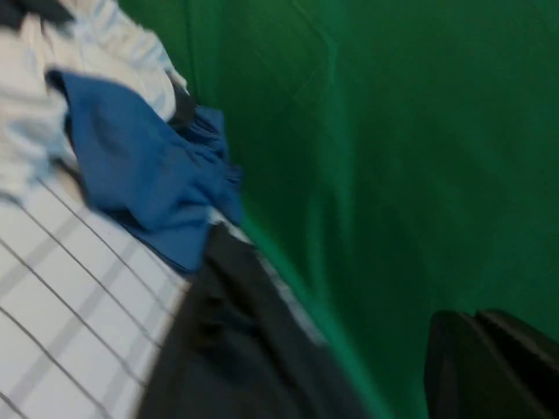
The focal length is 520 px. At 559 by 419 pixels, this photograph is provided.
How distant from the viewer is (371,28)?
56.9cm

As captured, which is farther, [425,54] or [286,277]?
[286,277]

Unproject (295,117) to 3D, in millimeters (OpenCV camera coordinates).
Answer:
(19, -111, 634)

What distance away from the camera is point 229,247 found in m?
0.554

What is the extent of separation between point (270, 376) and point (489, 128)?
33.5cm

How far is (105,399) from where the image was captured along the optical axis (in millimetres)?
300

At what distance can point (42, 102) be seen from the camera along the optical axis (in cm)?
35.9

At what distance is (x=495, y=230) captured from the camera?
1.955 feet

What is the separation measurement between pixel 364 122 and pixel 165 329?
1.142 feet

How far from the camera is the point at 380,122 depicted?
60.8 centimetres

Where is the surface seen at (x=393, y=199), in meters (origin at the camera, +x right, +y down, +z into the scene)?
(0.138, -0.012, 0.642)

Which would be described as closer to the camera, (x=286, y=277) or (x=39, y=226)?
(x=39, y=226)

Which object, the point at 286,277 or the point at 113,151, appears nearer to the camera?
the point at 113,151

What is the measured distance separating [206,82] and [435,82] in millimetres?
261

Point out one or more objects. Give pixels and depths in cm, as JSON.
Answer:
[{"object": "shirt", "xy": [223, 348], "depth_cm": 43.9}]

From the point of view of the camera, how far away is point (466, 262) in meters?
0.630

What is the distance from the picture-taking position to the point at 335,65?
0.602 meters

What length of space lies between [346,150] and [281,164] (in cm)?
8.3
